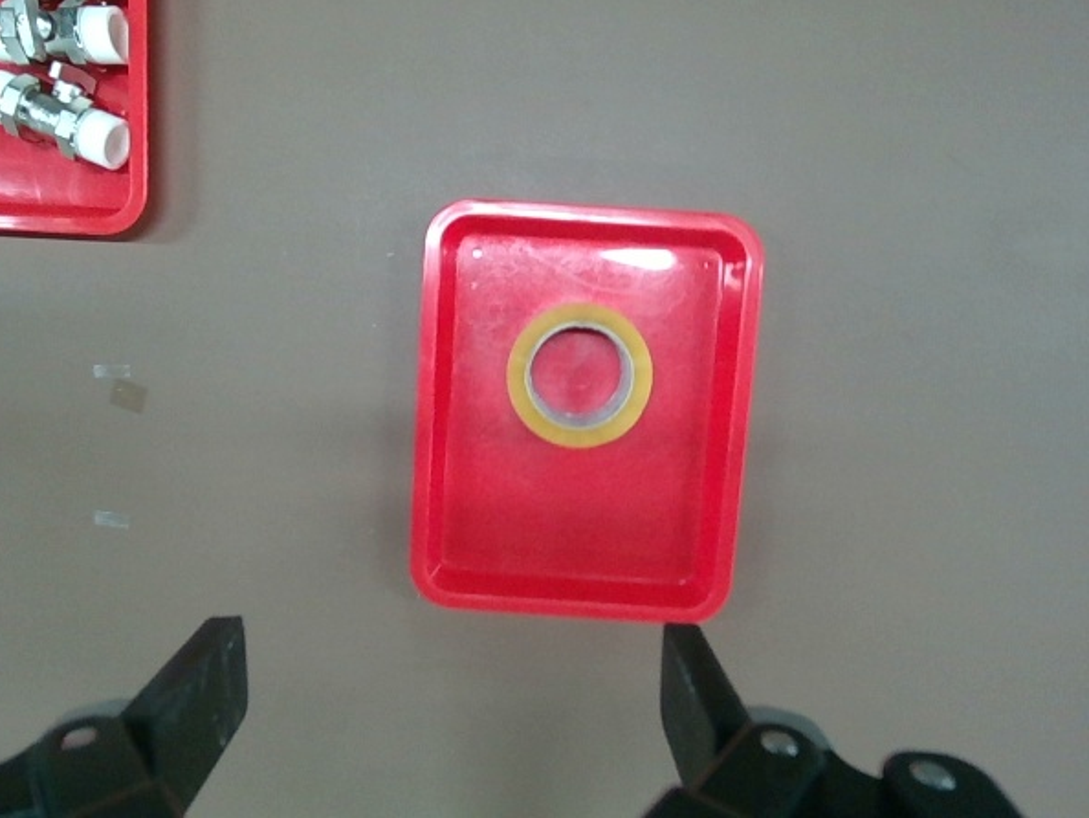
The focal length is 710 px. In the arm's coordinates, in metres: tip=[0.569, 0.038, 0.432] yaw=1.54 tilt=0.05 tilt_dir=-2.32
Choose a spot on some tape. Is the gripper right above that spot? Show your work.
Tape: at (594, 428)
Going straight down, the gripper lands at: (510, 410)
Error right in the picture ≈ 0.065 m
Error up in the picture ≈ -0.007 m
Picture right, in the arm's axes = (cos(yaw), sin(yaw)) = (cos(1.54), sin(1.54)) = (0.031, 1.000)
Picture up, in the arm's axes = (-sin(yaw), cos(yaw)) = (-1.000, 0.031)
Move = error right * picture right + error up * picture up = 0.065 * (0.031, 1.000) + (-0.007) * (-1.000, 0.031) = (0.009, 0.065) m
Target = tip + move = (0.569, 0.038) + (0.009, 0.065) = (0.578, 0.103) m
Length of the move = sqrt(0.009^2 + 0.065^2) = 0.066 m
Lined up (within 0.02 m)? 0.066 >= 0.02, so no
